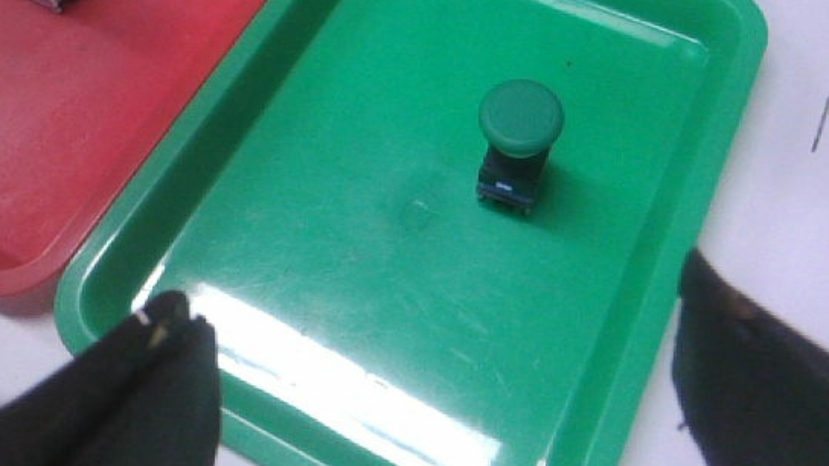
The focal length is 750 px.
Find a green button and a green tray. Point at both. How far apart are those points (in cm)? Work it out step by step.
Green button: pixel (523, 114), depth ≈ 33.4 cm
Green tray: pixel (438, 354), depth ≈ 36.1 cm
Difference in the image plane ≈ 12.0 cm
Depth difference = 36.1 - 33.4 = 2.7 cm
Total distance = sqrt(difference in the image plane^2 + depth difference^2) = sqrt(12.0^2 + 2.7^2) = 12.3 cm
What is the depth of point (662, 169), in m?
0.40
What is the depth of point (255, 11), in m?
0.42
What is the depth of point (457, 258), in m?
0.38
